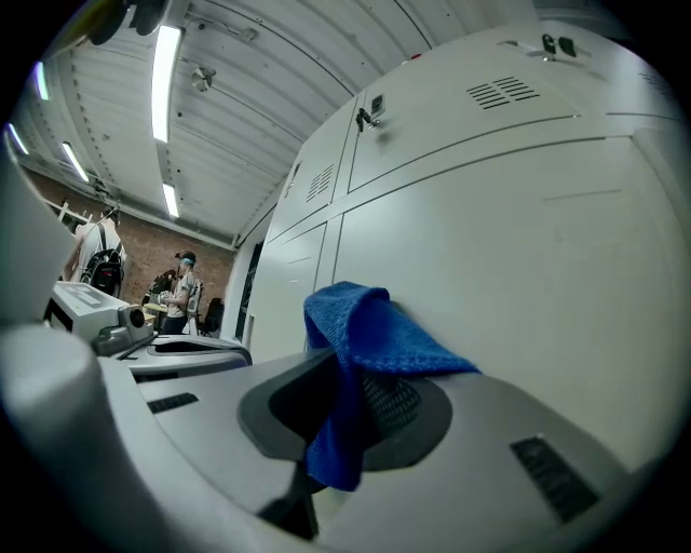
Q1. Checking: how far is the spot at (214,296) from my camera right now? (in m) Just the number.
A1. 3.60

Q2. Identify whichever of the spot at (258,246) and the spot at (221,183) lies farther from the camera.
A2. spot at (258,246)

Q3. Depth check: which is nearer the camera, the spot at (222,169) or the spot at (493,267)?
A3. spot at (493,267)

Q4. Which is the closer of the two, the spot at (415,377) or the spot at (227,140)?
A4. spot at (415,377)

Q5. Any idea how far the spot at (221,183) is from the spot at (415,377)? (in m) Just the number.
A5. 3.33

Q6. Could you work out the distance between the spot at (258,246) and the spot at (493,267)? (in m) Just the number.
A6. 4.42

